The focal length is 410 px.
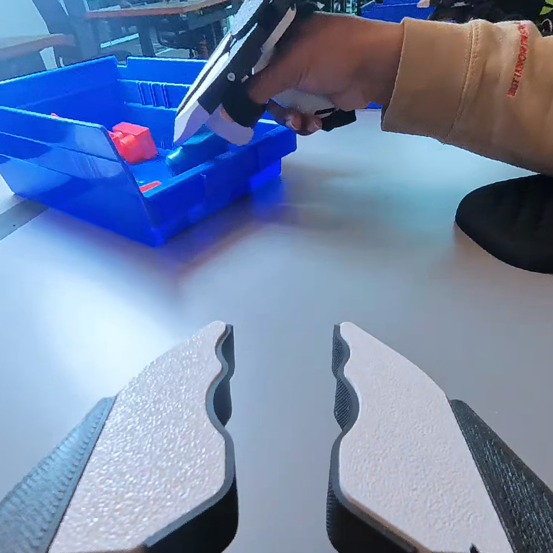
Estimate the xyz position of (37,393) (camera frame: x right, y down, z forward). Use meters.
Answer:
(-0.144, 0.073, 0.238)

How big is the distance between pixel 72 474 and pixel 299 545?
0.120 m

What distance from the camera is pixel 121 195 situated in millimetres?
352

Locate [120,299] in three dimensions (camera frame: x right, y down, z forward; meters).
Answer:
(-0.119, 0.022, 0.316)

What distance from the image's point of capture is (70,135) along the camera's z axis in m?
0.343

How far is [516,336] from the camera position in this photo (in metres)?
0.242

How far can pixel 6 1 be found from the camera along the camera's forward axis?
5.106 m

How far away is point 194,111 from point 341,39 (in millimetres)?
126

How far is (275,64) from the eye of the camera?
354 millimetres

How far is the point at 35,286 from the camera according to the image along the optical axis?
0.341 meters

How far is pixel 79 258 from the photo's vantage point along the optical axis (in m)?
0.373

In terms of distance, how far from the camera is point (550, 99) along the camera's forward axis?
0.323 meters

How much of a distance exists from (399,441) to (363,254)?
27.0cm

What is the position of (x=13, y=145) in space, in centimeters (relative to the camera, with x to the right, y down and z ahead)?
(-25.1, -11.7, 42.8)

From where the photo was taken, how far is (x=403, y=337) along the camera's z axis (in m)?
0.252
